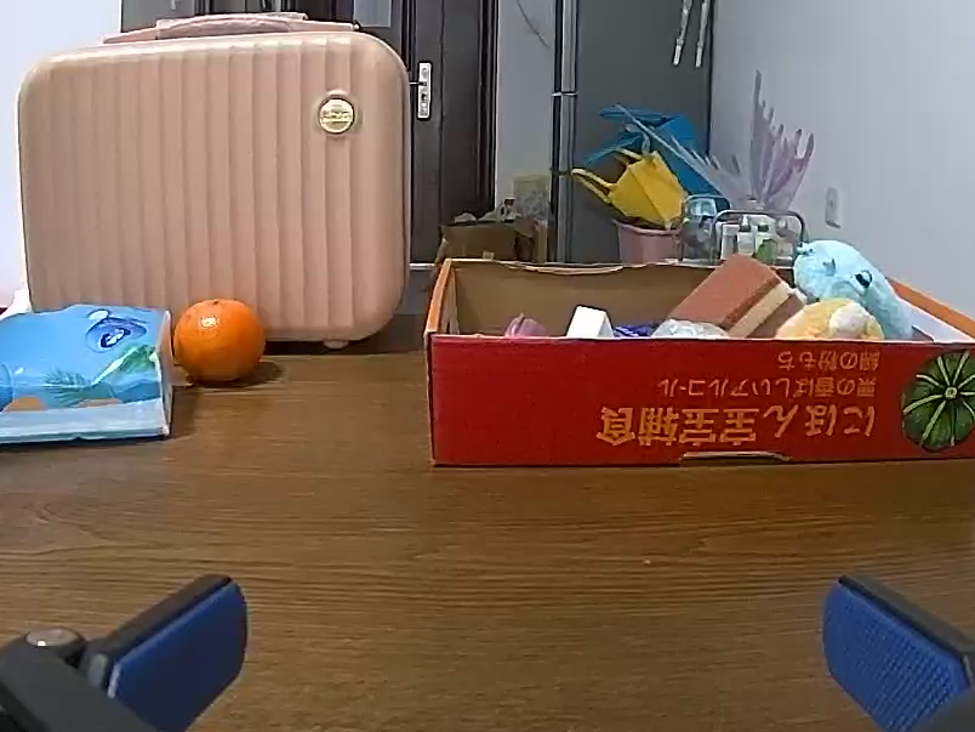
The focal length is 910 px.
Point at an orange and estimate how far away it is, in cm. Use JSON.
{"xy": [218, 341], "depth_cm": 57.6}
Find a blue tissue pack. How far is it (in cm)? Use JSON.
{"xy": [61, 375], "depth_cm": 45.7}
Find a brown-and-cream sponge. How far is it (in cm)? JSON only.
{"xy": [739, 291], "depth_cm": 55.3}
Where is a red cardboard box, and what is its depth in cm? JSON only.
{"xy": [713, 401], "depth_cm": 46.3}
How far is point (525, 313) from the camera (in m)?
0.674
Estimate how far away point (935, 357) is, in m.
0.464
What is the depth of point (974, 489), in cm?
44.6
